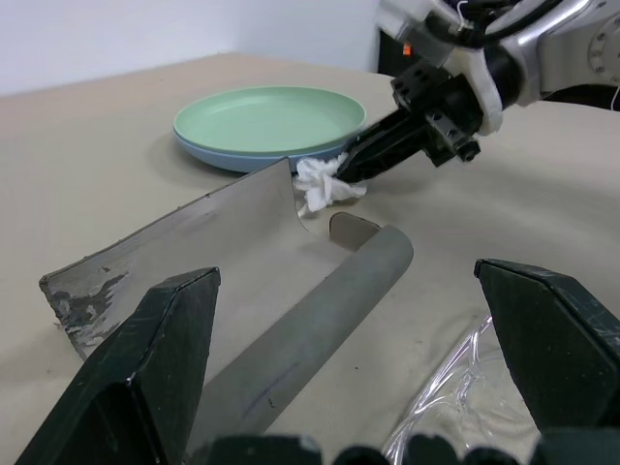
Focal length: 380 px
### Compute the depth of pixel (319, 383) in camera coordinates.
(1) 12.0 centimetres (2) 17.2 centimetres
2

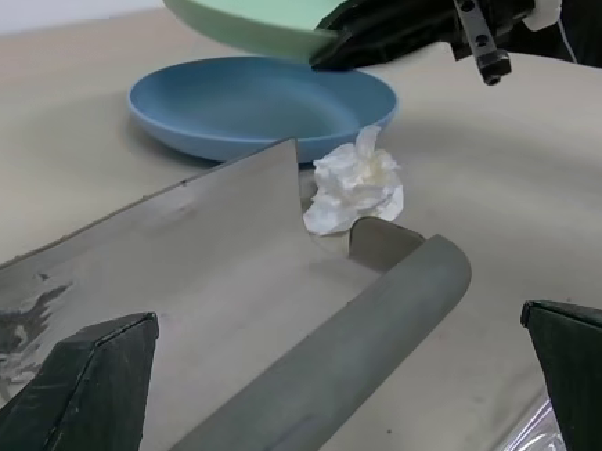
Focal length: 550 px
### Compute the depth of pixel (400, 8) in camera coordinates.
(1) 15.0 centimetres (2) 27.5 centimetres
2

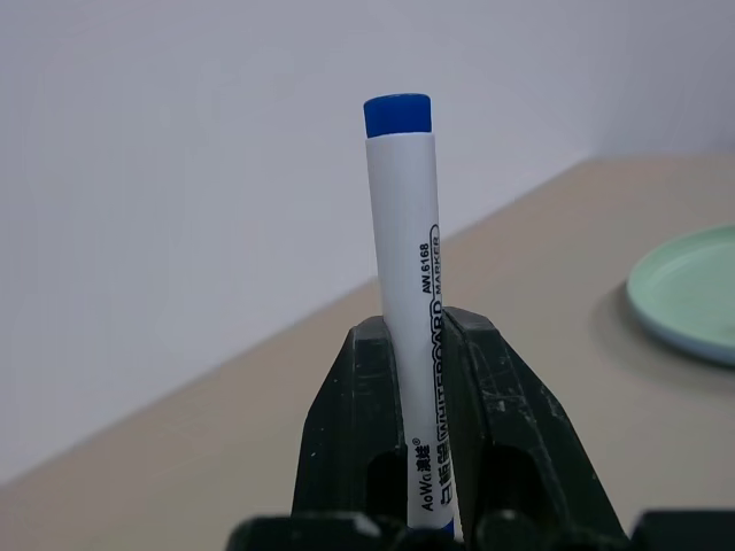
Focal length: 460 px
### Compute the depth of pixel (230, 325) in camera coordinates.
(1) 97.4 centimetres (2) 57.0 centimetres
2

